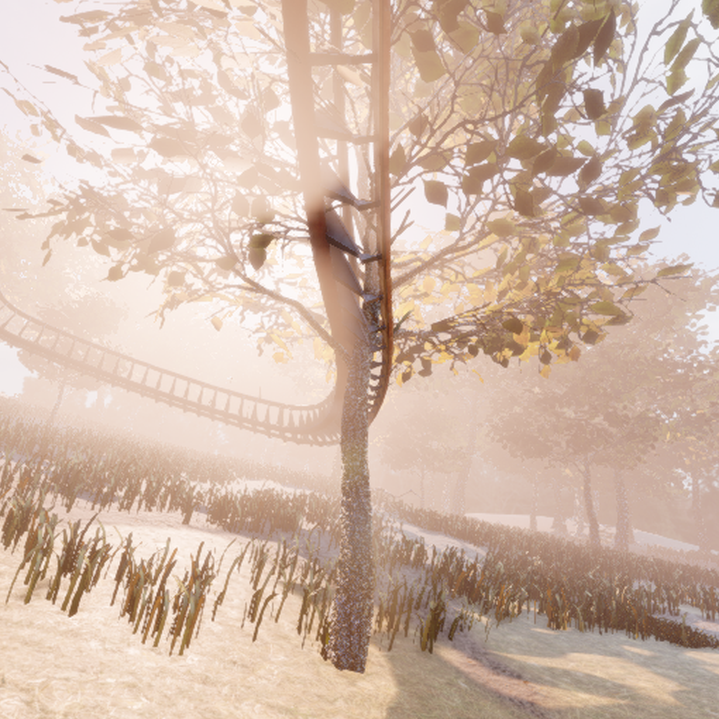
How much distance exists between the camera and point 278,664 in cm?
739

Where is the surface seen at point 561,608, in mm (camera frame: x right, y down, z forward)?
(7316, 9126, 16769)

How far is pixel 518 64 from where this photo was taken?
12.5m

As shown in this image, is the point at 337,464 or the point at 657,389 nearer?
the point at 337,464

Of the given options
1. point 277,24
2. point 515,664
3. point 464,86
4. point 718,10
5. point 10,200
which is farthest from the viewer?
point 10,200

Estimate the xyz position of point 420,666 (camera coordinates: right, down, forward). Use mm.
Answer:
(1193, 6136, 8896)

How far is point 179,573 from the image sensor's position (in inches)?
407

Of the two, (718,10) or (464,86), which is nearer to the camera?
(718,10)

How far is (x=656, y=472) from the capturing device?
74.7m

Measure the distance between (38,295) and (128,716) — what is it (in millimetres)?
51884

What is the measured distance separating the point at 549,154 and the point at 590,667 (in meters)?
11.7

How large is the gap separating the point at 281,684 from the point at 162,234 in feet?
25.7

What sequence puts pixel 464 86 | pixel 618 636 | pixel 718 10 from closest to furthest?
1. pixel 718 10
2. pixel 464 86
3. pixel 618 636

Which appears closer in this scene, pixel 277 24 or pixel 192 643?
pixel 277 24

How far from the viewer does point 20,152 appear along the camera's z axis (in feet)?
146

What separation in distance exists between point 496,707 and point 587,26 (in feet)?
35.6

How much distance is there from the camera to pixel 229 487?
2847 cm

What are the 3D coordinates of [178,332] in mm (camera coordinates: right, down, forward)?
(-28291, -4175, 68136)

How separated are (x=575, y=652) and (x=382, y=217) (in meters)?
12.7

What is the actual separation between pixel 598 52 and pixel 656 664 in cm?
1412

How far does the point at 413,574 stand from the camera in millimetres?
16329

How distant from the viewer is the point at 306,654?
26.3ft

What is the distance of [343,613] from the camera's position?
8226 mm
